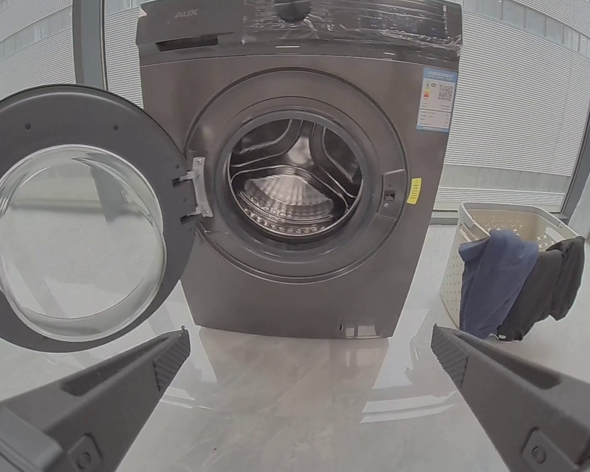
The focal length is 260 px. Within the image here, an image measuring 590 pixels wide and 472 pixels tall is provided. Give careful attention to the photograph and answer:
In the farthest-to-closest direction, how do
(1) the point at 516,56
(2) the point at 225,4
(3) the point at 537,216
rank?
(1) the point at 516,56 > (3) the point at 537,216 > (2) the point at 225,4

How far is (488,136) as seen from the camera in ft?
3.651

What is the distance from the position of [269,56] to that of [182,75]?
0.161 m

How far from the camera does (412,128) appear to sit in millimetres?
405

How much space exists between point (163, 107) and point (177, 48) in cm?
11.3

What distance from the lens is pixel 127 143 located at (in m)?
0.344

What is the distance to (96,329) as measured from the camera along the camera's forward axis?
1.132ft

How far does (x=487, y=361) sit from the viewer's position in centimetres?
6.6

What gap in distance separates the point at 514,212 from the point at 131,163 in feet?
3.585

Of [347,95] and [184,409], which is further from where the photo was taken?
[184,409]

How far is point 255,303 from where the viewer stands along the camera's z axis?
0.666 meters

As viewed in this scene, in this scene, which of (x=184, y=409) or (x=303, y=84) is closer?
(x=303, y=84)

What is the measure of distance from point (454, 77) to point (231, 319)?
776 mm

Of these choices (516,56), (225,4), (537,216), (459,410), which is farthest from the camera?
(516,56)

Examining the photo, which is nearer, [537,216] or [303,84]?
[303,84]

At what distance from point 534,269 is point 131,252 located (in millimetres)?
926

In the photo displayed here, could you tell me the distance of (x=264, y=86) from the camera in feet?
1.300

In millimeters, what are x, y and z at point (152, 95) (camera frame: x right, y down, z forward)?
(-274, -257, 408)

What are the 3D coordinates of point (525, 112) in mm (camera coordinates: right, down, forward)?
(1288, -650, 1013)

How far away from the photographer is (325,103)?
1.334 ft

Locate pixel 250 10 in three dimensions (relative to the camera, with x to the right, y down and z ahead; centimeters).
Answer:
(-7.6, -35.6, 31.7)

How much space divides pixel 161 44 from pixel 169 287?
18.35 inches

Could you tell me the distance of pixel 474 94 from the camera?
1005 mm
